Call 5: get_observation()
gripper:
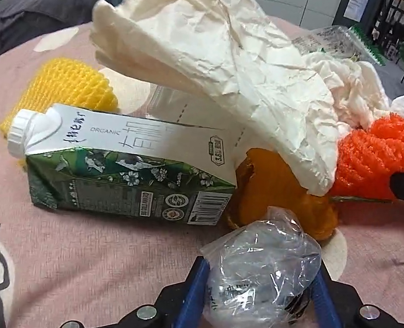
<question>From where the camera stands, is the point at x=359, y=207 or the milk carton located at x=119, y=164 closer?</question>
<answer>milk carton located at x=119, y=164</answer>
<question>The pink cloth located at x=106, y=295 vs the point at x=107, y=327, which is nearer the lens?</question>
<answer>point at x=107, y=327</answer>
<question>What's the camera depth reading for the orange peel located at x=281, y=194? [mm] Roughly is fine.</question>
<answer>134</answer>
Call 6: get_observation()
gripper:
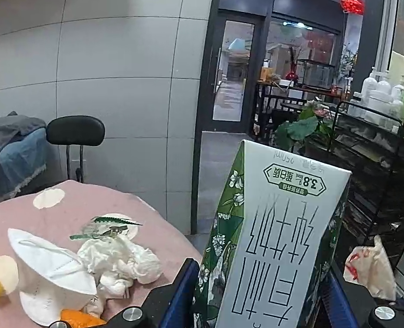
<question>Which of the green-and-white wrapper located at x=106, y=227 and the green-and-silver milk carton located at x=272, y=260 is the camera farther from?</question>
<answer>green-and-white wrapper</answer>
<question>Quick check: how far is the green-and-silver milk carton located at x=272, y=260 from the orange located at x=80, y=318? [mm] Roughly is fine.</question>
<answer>241</answer>
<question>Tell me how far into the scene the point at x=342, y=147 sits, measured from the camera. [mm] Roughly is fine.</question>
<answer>1191</answer>
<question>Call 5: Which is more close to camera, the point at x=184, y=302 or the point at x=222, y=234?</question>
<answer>point at x=184, y=302</answer>
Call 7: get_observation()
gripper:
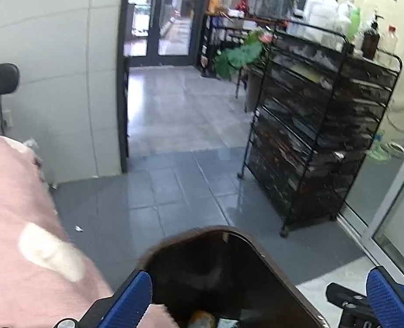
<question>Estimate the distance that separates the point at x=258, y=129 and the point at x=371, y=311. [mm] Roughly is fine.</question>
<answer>1247</answer>
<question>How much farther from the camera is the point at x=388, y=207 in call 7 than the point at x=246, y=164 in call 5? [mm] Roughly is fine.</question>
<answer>776</answer>
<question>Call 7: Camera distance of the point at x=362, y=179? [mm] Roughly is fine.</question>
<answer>1564</answer>
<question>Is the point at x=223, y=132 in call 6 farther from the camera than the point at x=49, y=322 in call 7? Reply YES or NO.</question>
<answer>YES.</answer>
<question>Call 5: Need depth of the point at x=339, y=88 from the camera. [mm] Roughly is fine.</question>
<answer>164</answer>
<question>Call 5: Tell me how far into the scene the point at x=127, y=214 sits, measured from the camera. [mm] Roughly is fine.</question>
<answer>146</answer>
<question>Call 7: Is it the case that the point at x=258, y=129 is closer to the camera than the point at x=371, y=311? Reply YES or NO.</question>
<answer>NO.</answer>
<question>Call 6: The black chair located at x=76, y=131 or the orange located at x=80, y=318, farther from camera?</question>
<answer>black chair</answer>
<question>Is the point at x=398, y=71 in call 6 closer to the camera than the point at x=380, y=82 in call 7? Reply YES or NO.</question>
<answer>NO.</answer>
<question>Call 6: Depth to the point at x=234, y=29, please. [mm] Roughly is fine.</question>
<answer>4007</answer>
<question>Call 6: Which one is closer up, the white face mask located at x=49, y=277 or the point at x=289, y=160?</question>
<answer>point at x=289, y=160</answer>
